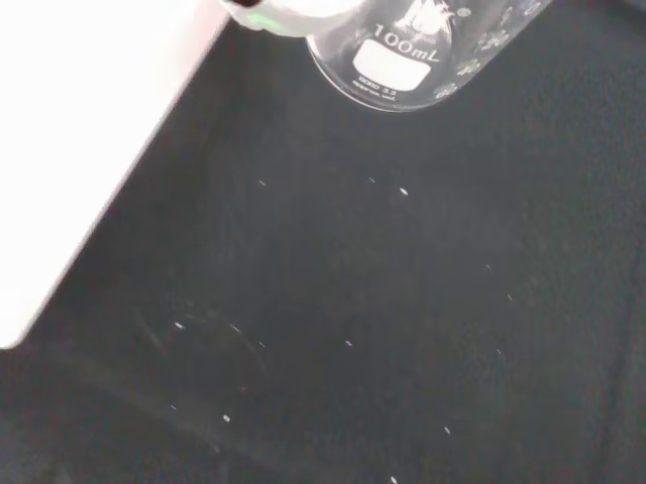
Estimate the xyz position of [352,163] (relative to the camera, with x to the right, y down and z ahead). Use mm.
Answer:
(14, -42, 322)

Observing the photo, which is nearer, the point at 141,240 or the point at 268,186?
the point at 141,240

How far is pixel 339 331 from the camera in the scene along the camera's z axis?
28.8cm

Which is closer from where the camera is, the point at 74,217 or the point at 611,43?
the point at 74,217

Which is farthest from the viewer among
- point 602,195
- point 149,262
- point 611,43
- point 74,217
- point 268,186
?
point 611,43

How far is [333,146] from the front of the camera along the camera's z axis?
323mm

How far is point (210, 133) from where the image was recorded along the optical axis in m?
0.309

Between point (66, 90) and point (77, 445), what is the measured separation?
0.139 m

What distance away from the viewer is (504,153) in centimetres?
34.8

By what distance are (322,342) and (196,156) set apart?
0.359ft

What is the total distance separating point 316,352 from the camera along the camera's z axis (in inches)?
11.09

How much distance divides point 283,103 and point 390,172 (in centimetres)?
6.7

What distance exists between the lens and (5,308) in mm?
231

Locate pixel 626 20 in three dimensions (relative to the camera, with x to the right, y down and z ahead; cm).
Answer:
(19.6, -14.6, 40.7)

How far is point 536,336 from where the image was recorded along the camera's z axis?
311mm

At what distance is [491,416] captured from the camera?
29.0 cm

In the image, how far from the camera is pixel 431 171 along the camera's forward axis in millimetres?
332

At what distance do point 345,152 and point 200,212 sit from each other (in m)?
0.083

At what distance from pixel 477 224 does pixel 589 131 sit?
103 millimetres

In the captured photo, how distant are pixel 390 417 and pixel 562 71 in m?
0.240

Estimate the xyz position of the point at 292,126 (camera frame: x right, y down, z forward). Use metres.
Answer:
(-0.018, -0.061, 0.322)

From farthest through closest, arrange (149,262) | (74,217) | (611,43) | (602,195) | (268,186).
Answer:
(611,43), (602,195), (268,186), (149,262), (74,217)
